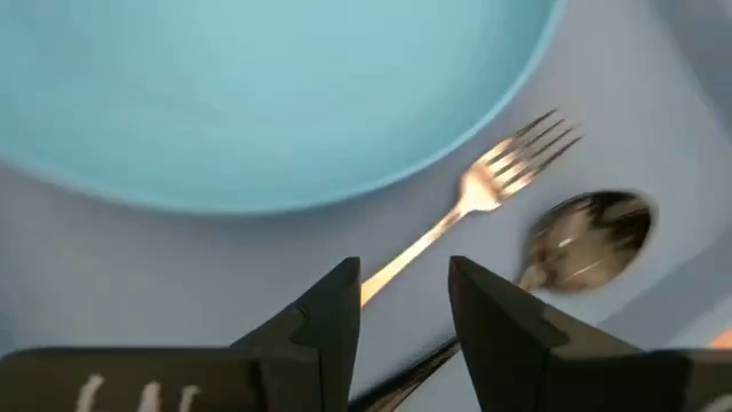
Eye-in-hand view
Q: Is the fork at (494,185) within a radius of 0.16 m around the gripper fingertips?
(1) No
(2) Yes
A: (2) Yes
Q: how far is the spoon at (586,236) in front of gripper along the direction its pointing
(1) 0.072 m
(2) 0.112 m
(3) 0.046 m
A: (3) 0.046 m
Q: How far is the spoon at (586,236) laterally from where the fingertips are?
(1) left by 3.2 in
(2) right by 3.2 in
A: (2) right by 3.2 in
